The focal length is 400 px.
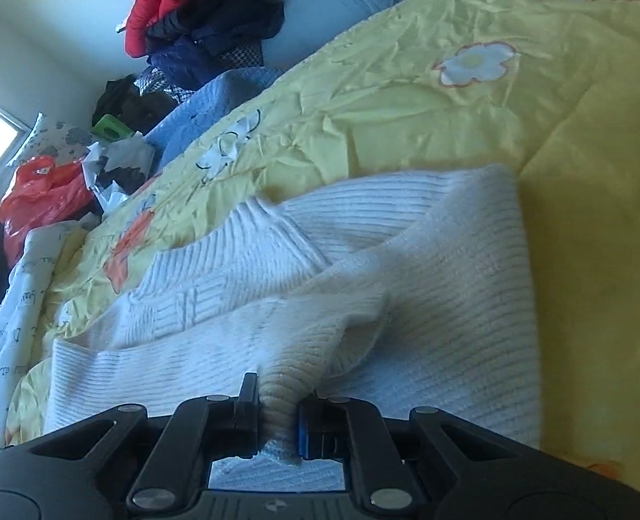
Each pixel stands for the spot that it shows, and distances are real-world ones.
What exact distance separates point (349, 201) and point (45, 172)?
87.3cm

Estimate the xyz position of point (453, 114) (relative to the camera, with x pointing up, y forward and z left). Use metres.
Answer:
(0.094, 0.239, -0.087)

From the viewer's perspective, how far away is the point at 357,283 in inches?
7.58

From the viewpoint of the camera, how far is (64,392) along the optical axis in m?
0.32

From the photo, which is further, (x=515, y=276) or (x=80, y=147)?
(x=80, y=147)

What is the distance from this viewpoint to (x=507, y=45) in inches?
9.48

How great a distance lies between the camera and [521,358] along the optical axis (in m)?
0.13

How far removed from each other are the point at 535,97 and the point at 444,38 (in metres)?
0.13

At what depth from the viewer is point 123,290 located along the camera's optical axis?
419 millimetres

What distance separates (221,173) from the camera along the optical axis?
407mm

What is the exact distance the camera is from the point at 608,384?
0.370ft

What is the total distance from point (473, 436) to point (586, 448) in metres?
0.07

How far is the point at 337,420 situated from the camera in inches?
3.56

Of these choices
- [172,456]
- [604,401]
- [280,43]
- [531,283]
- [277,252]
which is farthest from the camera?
[280,43]

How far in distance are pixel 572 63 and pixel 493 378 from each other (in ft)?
0.67

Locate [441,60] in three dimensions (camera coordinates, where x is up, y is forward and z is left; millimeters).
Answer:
(156, 279, -98)

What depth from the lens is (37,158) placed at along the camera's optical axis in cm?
79.9

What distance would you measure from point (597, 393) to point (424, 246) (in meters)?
0.10

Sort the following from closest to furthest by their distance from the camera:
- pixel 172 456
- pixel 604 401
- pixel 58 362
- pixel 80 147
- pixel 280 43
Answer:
pixel 172 456, pixel 604 401, pixel 58 362, pixel 280 43, pixel 80 147

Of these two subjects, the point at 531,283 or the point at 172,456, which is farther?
the point at 531,283

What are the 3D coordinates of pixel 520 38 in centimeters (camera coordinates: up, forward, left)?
(16.2, 23.7, -15.0)

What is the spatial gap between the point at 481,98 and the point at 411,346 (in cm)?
17.2

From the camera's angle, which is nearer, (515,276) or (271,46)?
(515,276)
